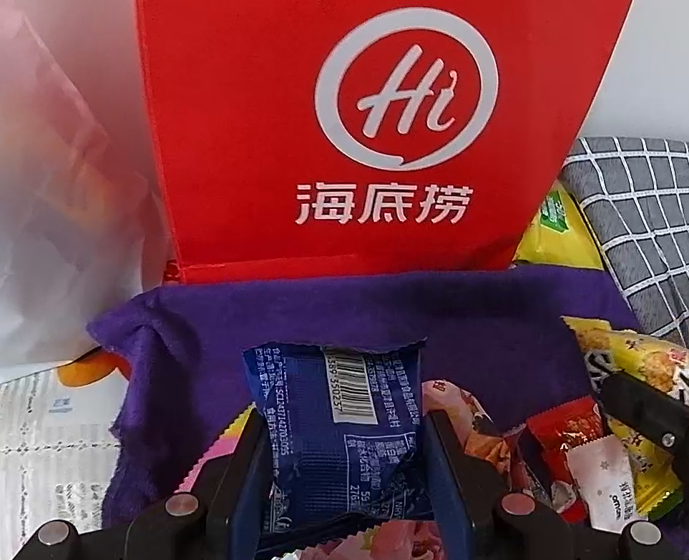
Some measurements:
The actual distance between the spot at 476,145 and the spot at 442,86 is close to 4.1 centimetres.
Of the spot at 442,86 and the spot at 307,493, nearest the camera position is the spot at 307,493.
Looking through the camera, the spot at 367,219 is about 23.6 centimetres away.
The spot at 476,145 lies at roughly 20.9 centimetres from the camera.
